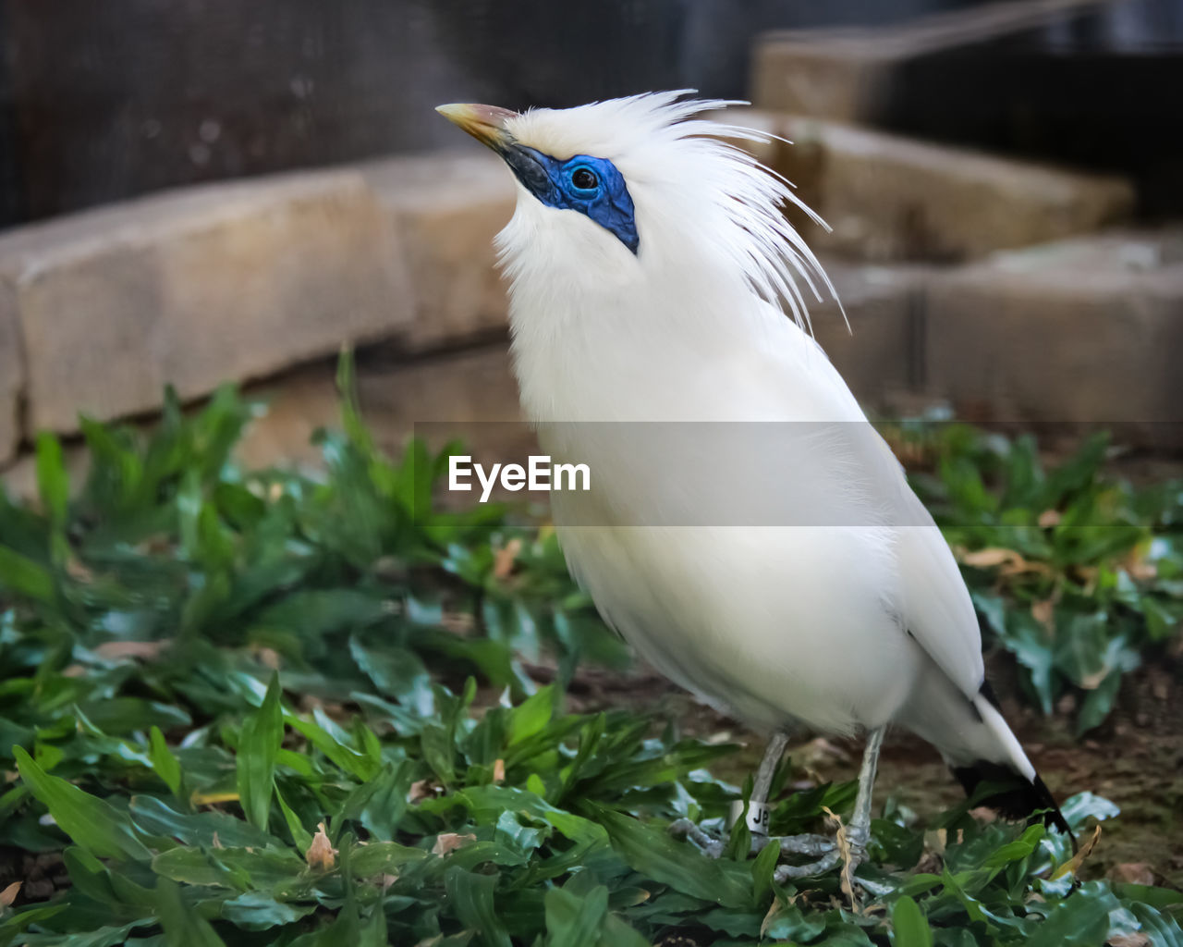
* **the white bird at column 747, row 495 grip opening (cm):** 8
* **camera range to the white bird at column 747, row 495 (cm):** 43
